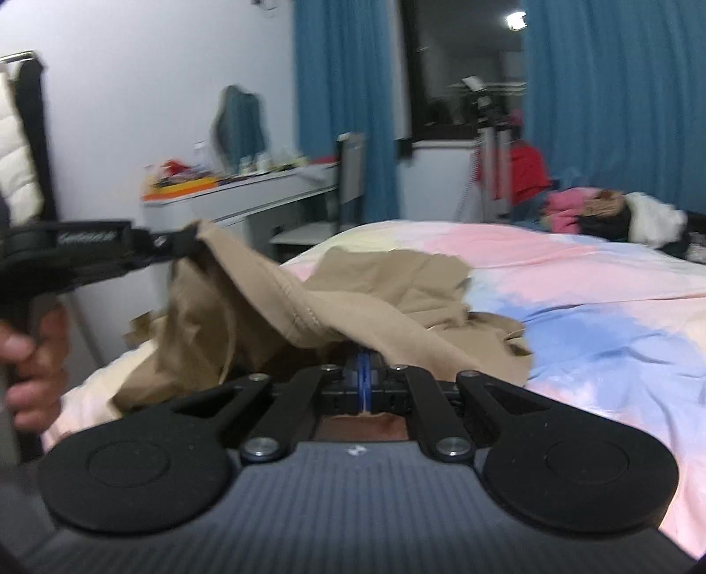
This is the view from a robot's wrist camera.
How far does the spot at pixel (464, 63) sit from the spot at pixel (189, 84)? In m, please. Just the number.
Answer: 1.619
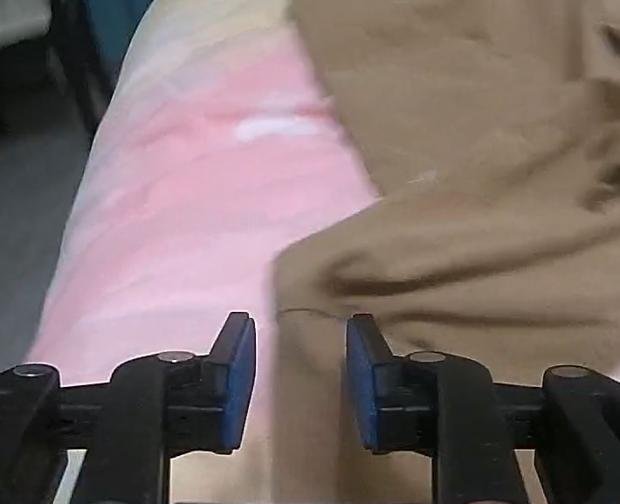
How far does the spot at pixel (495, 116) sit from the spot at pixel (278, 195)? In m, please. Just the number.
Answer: 0.149
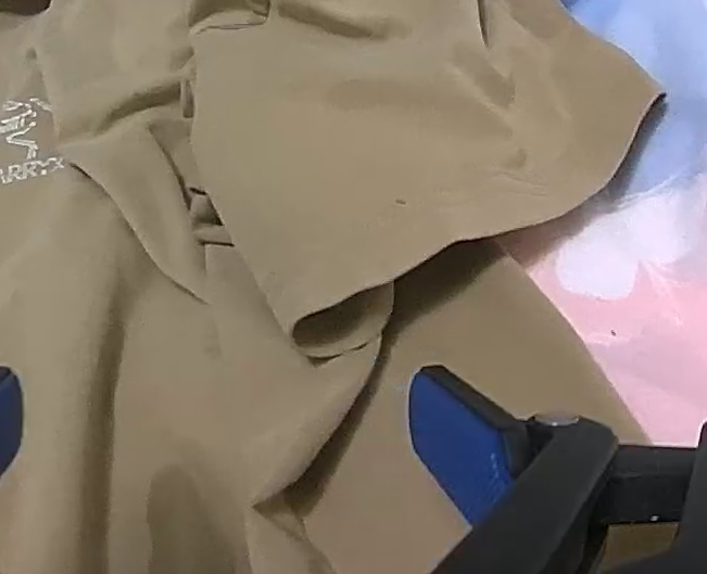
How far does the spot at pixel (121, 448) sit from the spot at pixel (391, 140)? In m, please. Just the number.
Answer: 0.119
